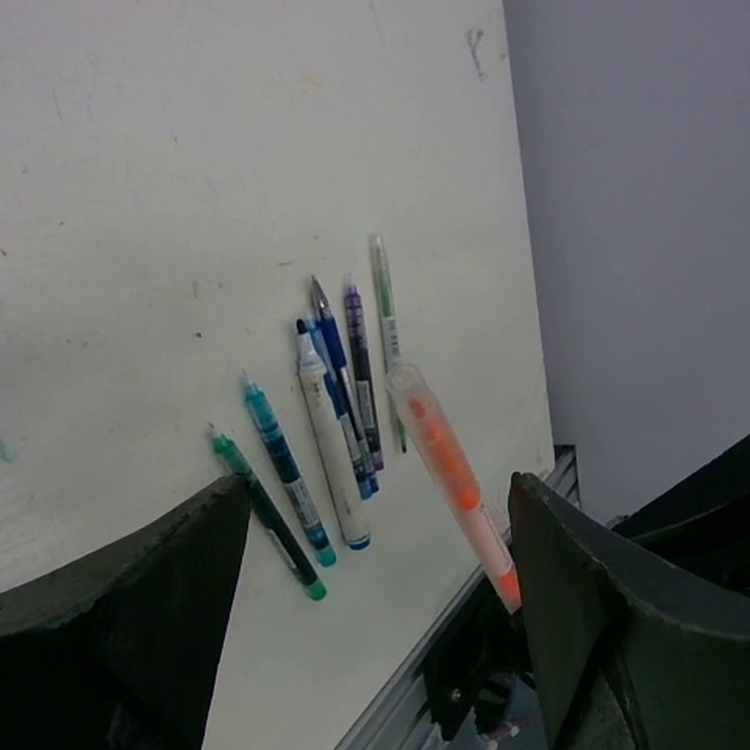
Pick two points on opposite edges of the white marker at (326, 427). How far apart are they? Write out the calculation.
True span ≈ 13.8 cm
Endpoints: (298, 321), (360, 549)
Apparent span = √((360 − 298)² + (549 − 321)²) = 236 px
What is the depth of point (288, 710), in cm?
31.6
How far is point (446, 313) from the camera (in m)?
0.484
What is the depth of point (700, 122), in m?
0.604
